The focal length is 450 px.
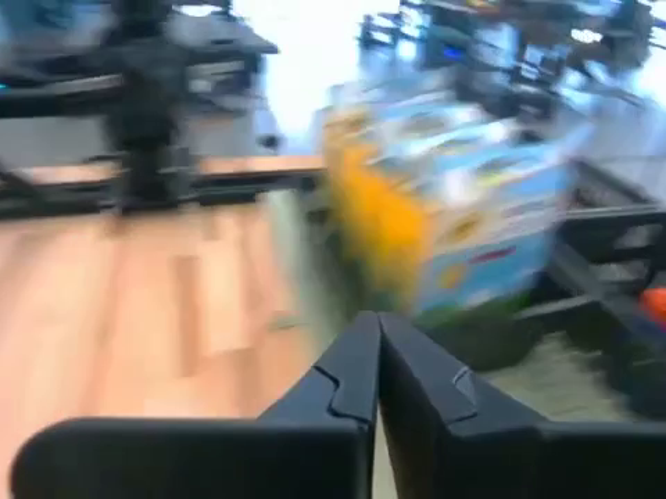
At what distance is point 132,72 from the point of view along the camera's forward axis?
0.425 metres

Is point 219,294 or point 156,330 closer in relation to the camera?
point 156,330

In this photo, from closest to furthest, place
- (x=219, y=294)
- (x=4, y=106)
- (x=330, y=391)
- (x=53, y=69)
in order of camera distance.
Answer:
(x=330, y=391)
(x=219, y=294)
(x=4, y=106)
(x=53, y=69)

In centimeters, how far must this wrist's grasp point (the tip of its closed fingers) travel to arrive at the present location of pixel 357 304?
9.4

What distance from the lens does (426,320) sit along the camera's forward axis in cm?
19.2

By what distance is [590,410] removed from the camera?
8.21 inches

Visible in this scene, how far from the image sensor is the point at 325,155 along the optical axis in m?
0.250

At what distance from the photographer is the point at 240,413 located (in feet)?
1.243

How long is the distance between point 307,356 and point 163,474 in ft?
1.346

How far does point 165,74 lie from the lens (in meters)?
0.423

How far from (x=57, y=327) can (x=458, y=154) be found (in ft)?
1.465

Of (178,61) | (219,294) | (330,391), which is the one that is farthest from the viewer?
(219,294)

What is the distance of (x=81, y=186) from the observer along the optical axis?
67.5 cm

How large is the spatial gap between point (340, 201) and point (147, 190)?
499 mm

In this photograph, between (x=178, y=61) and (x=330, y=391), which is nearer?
(x=330, y=391)

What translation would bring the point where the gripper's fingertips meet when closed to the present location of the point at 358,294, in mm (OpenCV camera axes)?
(-1, 1, 95)

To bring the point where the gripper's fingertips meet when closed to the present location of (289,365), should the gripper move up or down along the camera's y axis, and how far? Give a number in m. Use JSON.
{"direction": "down", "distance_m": 0.090}

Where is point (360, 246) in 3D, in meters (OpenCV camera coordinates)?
(0.013, -0.002, 0.212)

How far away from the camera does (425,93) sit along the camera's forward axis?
0.776 ft

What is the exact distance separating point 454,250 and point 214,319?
35.0 centimetres

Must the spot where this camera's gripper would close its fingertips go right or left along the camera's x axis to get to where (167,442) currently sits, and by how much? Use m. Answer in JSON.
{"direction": "left", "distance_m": 0.026}

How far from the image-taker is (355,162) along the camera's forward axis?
0.674 feet

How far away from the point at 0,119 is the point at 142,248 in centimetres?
64.8

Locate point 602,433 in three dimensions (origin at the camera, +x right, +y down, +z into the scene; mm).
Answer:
(22, 15, 35)

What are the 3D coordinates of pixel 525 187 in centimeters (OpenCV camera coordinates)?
(7.7, -2.5, 17.8)

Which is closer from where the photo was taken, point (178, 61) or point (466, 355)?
point (466, 355)

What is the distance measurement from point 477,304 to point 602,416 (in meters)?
0.081
